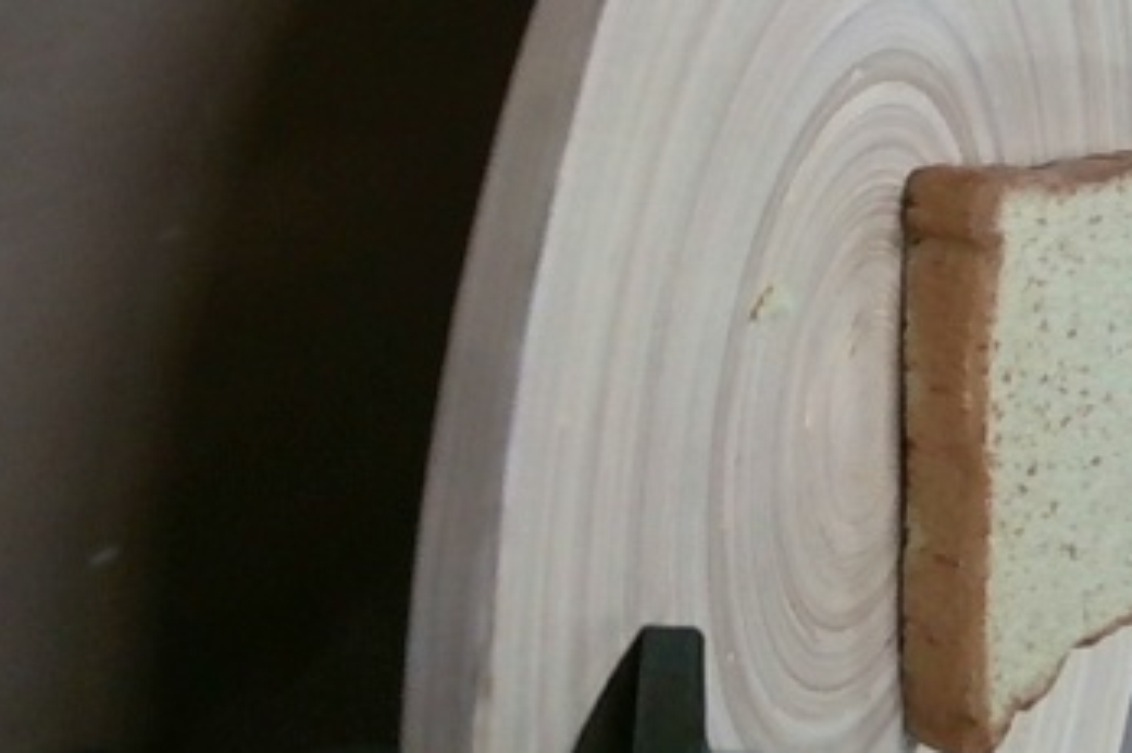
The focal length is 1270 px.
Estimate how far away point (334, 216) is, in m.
0.142
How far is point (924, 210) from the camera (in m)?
0.210
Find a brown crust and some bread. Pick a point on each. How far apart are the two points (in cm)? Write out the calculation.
Brown crust: at (954, 200), depth ≈ 20.7 cm
Bread: at (1084, 291), depth ≈ 22.8 cm
Difference across the image ≈ 3.3 cm
Depth difference = 22.8 − 20.7 = 2.1 cm
Straight-line distance = √(difference across the image² + depth difference²) = √(3.3² + 2.1²) = 3.9 cm
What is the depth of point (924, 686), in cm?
21.8
